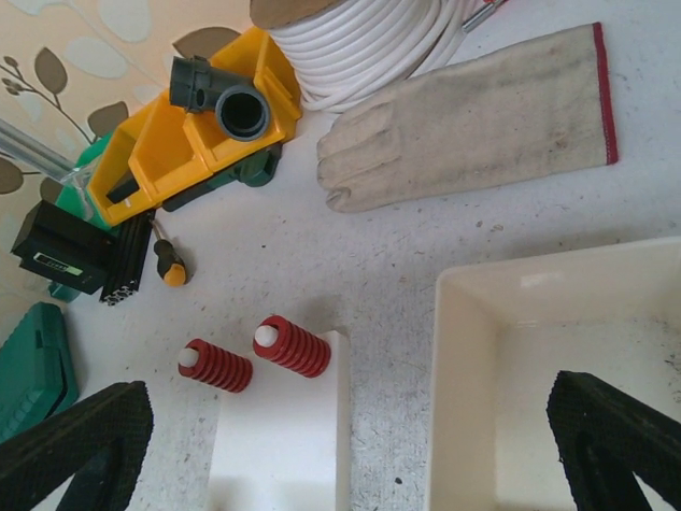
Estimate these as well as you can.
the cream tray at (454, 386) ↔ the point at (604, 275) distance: 8.9 cm
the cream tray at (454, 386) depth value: 20.5 cm
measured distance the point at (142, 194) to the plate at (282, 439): 43.4 cm
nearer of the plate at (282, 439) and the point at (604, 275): the point at (604, 275)
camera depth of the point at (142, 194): 58.6 cm
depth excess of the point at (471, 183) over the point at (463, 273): 9.7 cm
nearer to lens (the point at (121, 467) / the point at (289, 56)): the point at (121, 467)
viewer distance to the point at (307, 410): 29.7 cm
